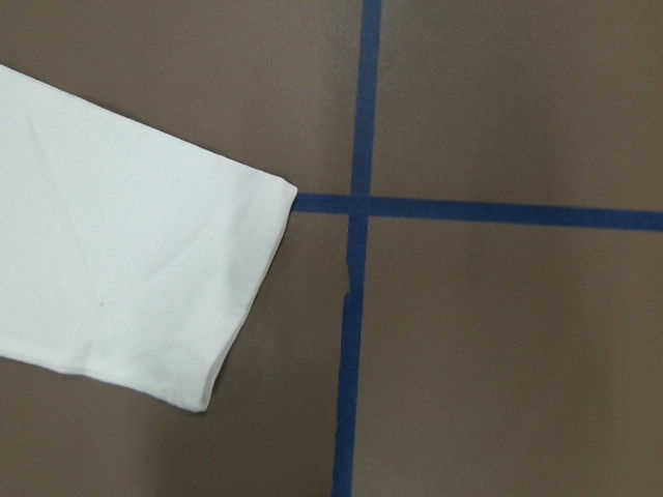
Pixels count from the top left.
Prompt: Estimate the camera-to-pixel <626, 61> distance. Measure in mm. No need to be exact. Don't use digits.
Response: two hundred forty-four millimetres

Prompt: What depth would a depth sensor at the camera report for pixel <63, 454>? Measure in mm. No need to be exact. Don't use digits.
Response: two hundred fifty-one millimetres

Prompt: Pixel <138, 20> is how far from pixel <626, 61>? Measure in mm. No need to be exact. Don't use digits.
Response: two hundred fifty-eight millimetres

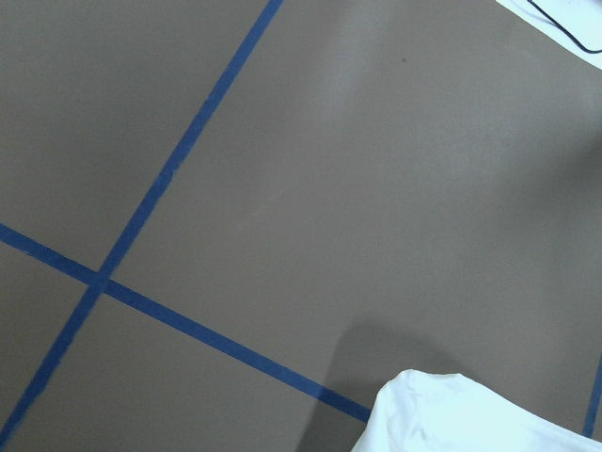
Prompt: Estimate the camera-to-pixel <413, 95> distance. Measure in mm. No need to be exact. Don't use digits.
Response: three hundred eighty-three millimetres

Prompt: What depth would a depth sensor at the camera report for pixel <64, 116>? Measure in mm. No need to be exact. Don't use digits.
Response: three hundred eleven millimetres

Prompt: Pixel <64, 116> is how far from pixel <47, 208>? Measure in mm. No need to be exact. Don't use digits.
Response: sixty-eight millimetres

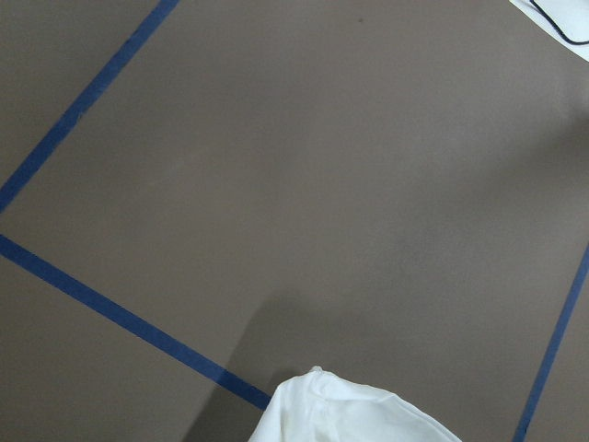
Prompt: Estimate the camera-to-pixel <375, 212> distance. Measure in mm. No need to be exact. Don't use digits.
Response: three hundred twenty-two millimetres

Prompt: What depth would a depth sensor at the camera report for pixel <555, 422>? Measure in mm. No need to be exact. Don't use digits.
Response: three hundred thirty-seven millimetres

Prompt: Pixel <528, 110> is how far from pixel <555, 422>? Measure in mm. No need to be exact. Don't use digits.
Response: two hundred fifty-nine millimetres

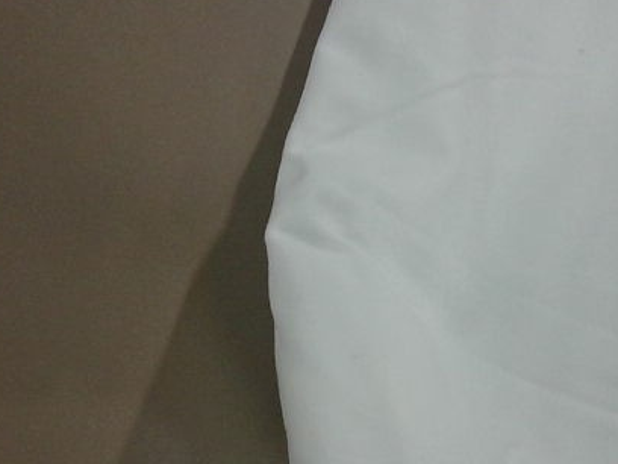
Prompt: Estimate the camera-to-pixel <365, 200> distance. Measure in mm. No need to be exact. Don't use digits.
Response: two hundred twenty-four millimetres

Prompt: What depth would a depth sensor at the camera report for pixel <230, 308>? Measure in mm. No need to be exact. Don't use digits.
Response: two hundred sixteen millimetres

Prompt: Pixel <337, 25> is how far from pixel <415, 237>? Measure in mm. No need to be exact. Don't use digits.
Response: seventy-two millimetres

